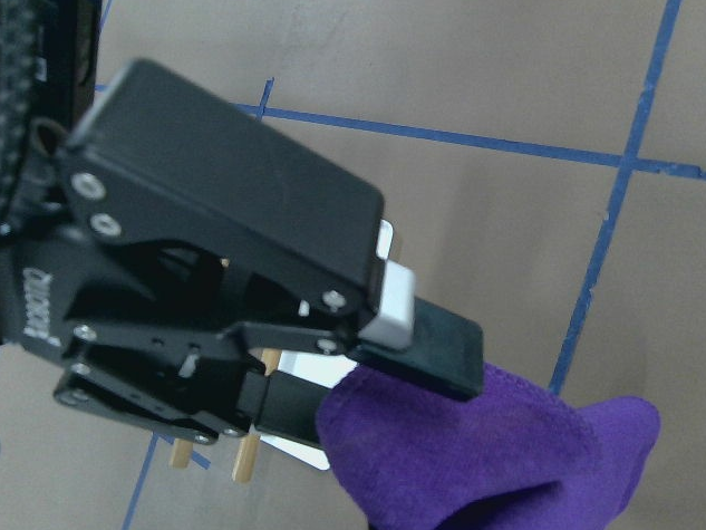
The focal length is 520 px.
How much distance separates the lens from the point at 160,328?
0.469 feet

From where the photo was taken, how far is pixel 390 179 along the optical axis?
1.677 ft

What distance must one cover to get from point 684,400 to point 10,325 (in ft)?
1.31

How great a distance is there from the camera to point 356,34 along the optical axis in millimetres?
564

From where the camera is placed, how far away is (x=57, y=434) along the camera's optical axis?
71.6cm

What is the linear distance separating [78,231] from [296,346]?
0.06m

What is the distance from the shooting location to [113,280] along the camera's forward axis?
13.6 centimetres

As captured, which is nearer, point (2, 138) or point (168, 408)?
point (2, 138)

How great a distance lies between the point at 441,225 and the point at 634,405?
0.708 ft

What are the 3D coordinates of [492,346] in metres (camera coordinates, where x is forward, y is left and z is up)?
(0.433, -0.117, -0.068)

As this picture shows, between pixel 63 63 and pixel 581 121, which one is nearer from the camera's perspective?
pixel 63 63

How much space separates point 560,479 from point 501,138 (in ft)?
1.13

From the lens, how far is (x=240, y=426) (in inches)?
7.99

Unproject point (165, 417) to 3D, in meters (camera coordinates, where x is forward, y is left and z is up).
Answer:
(0.200, 0.072, -0.059)

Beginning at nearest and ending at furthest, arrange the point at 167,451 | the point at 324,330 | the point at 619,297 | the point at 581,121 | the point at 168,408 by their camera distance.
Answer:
the point at 324,330 → the point at 168,408 → the point at 619,297 → the point at 581,121 → the point at 167,451

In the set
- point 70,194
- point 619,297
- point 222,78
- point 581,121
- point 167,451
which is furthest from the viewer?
point 222,78

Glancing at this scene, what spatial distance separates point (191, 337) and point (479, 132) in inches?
15.49

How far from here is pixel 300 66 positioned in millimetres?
599

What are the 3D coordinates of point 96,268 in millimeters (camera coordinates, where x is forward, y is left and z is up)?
(133, 66, -1)

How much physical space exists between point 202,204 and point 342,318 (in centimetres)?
4.4

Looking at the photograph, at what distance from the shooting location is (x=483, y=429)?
15.3 cm

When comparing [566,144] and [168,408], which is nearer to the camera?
[168,408]

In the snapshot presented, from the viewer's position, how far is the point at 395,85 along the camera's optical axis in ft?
1.73
